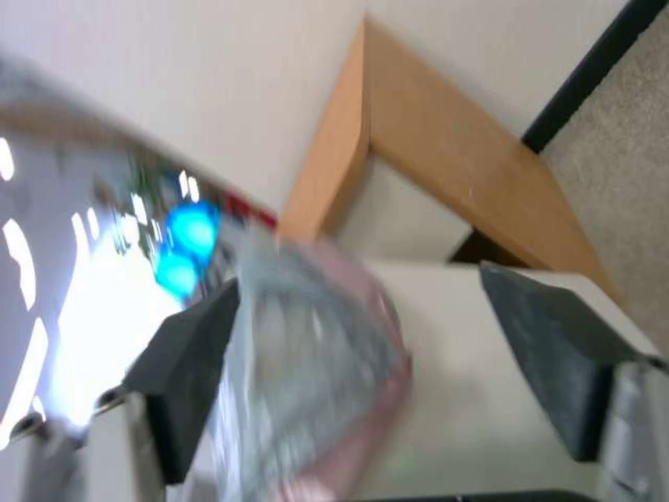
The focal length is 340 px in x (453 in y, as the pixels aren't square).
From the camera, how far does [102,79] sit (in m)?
0.711

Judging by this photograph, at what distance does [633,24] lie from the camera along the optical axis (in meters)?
0.598

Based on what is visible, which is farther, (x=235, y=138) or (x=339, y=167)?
(x=235, y=138)

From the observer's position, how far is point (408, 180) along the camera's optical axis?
37.8 cm

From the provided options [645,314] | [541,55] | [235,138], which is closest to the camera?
[645,314]

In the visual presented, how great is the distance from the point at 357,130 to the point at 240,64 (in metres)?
0.425

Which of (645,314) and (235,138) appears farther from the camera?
(235,138)

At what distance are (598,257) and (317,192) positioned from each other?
1.526ft

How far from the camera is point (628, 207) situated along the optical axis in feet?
1.755

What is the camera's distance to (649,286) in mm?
475

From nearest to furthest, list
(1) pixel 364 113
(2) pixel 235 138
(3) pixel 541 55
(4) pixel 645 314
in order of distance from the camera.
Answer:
(1) pixel 364 113
(4) pixel 645 314
(3) pixel 541 55
(2) pixel 235 138

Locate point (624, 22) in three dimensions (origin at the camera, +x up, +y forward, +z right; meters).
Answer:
(0.305, 0.597, 0.510)

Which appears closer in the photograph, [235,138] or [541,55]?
[541,55]

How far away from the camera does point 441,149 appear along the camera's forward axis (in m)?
0.436

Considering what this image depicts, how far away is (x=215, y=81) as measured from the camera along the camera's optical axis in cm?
70.2

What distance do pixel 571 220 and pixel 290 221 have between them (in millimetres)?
503

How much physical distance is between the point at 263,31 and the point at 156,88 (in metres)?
0.257

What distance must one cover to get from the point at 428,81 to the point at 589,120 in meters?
0.342

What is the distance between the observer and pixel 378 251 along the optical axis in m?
0.439

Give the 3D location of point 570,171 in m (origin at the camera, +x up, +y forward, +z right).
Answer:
(0.119, 0.652, 0.453)

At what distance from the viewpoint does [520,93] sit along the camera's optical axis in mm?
672

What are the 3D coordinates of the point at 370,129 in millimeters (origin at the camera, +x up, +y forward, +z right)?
(99, 362, 37)

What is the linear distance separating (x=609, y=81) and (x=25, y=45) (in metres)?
1.144
